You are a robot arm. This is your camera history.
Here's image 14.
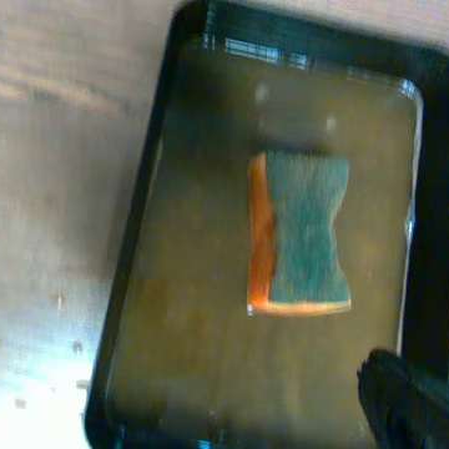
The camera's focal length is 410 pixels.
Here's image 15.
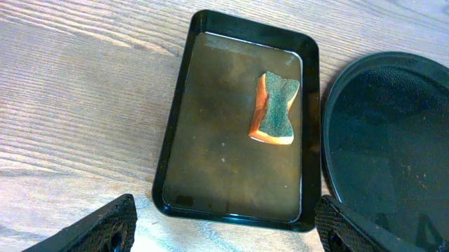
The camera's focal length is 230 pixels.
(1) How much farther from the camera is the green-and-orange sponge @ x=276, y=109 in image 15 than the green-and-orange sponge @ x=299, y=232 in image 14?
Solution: 6.8 cm
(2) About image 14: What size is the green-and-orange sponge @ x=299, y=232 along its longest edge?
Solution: 9.5 cm
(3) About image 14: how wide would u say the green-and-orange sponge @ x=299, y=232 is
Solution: 4.9 cm
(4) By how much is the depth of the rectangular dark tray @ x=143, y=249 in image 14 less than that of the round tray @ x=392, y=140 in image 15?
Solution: 10.0 cm
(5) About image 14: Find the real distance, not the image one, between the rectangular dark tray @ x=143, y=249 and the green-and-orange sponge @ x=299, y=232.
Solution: 9.4 cm
